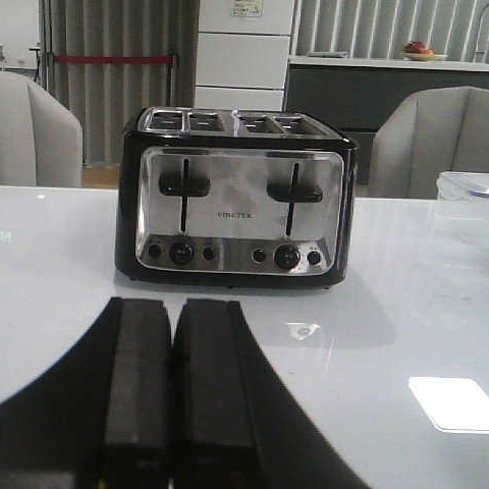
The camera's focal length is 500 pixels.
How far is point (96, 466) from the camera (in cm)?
7.0
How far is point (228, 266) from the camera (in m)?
0.55
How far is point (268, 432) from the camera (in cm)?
7.4
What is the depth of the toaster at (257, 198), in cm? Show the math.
Actual span ≈ 25.2 cm
Edges: (119, 192), (353, 203)
Span in pixels = sqrt((353 - 119)^2 + (203 - 192)^2) = 234 px
Distance = focal length * actual span / span in pixels = 500 * 25.2 / 234 = 53.8 cm
